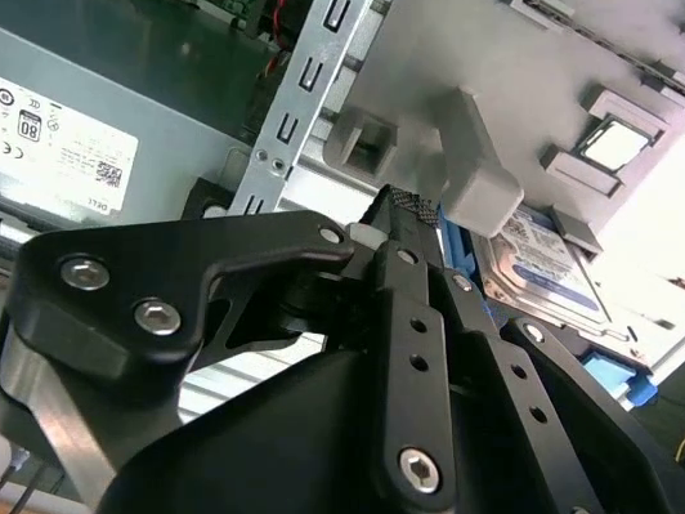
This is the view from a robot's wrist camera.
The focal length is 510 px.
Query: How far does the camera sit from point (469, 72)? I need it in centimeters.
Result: Roughly 32.9 cm.
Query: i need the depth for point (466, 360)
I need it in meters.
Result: 0.102 m or so.
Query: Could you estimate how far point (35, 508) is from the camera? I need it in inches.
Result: Around 35.9 in.
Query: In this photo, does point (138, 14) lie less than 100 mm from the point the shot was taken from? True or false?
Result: False.
